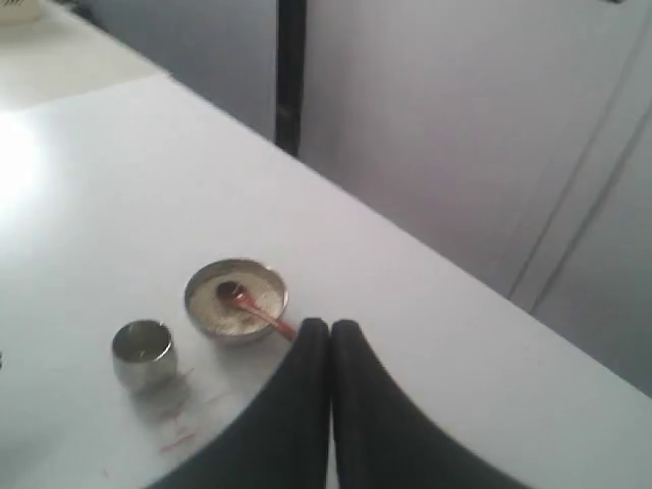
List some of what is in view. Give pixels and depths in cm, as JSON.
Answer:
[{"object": "cup", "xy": [144, 351], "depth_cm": 62.6}, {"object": "bowl", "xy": [209, 310], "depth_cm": 68.5}]

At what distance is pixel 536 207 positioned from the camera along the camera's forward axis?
1.158m

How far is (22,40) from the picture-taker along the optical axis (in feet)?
4.391

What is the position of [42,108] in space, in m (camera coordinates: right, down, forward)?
(-0.612, -0.244, 1.098)

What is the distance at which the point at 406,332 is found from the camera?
0.759 meters

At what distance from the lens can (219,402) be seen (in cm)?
63.2

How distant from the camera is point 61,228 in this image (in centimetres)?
83.0

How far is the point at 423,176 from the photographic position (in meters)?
1.351

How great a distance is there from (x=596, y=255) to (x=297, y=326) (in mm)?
1177

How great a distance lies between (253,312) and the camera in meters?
0.692

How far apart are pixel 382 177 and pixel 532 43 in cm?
56.8

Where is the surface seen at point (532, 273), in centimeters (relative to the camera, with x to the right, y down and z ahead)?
(51.0, 12.9, 124.2)

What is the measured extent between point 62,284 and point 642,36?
103.4cm

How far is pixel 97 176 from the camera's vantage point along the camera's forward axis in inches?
37.25

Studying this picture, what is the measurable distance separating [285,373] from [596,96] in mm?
1063

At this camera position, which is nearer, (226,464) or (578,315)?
(226,464)

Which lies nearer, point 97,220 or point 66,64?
point 97,220

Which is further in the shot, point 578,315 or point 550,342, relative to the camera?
point 578,315
